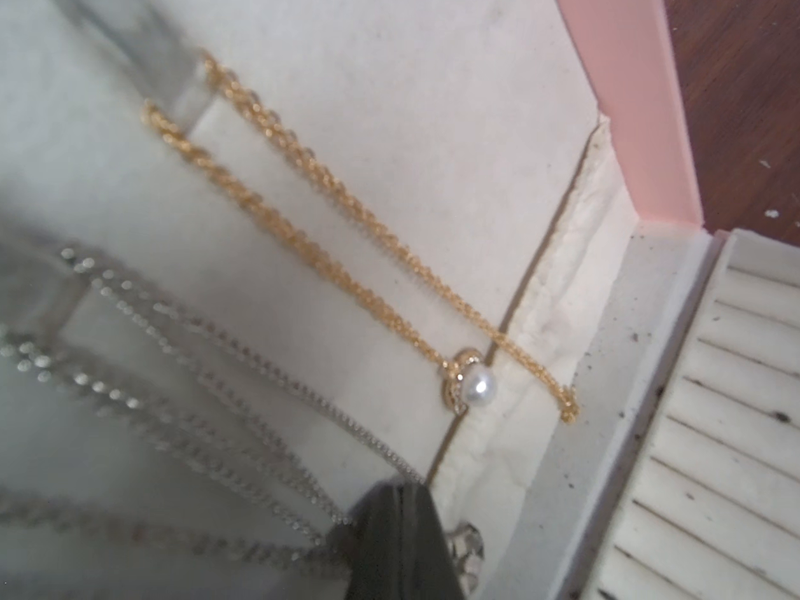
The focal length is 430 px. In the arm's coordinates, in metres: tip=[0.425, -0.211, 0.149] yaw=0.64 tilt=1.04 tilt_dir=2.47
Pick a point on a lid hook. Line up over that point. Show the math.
Lid hook: pixel (140, 34)
Spot straight below the gripper: (413, 485)
Error right in the picture ≈ 0.000 m
Error up in the picture ≈ 0.046 m
Picture right, in the arm's axes = (cos(yaw), sin(yaw)) = (cos(0.64), sin(0.64)) = (0.802, 0.597)
Picture up, in the arm's axes = (-sin(yaw), cos(yaw)) = (-0.597, 0.802)
Move = error right * picture right + error up * picture up = 0.000 * (0.802, 0.597) + 0.046 * (-0.597, 0.802) = (-0.027, 0.037) m
New position = tip + move = (0.425, -0.211) + (-0.027, 0.037) = (0.398, -0.174) m
Distance to move = sqrt((-0.027)^2 + 0.037^2) = 0.046 m
Lined up to begin with (within 0.02 m)? 0.046 >= 0.02, so no
